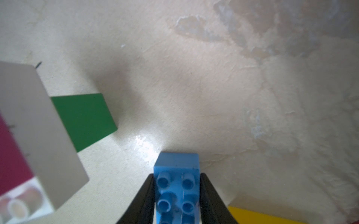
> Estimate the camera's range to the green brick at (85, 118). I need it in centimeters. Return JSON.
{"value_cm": 8.5}
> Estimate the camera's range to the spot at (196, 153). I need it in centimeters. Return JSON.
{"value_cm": 10.3}
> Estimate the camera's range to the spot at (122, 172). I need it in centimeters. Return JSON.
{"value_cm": 11.6}
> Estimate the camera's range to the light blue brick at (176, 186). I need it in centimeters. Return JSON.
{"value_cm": 8.8}
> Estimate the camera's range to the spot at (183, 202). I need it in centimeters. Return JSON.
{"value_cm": 8.3}
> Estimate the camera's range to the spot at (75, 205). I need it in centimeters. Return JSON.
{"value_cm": 13.0}
